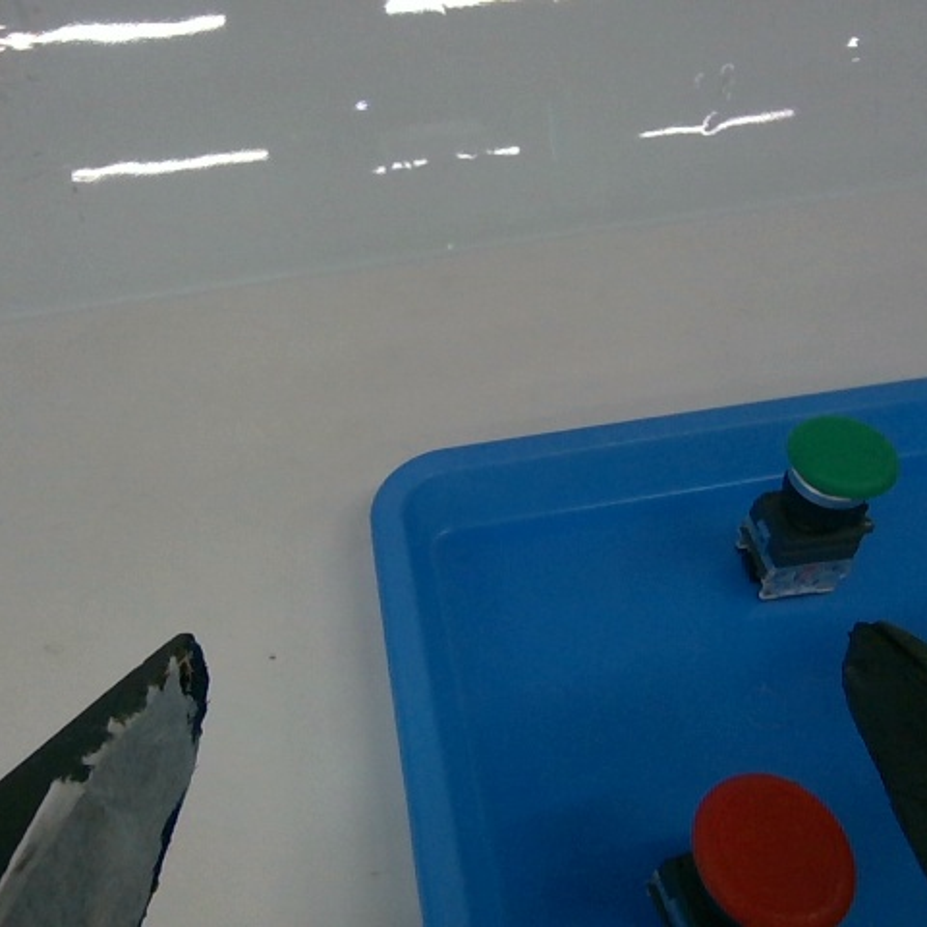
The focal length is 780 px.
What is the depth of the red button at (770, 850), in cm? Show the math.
Physical span ≈ 3.8 cm
Endpoints: (694, 850), (850, 850)
Apparent span = 850 - 694 = 156 px
Distance = focal length · physical span / apparent span = 780 · 3.8 / 156 = 19.0 cm
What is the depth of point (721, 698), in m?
0.294
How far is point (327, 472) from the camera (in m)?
0.384
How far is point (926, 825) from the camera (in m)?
0.090
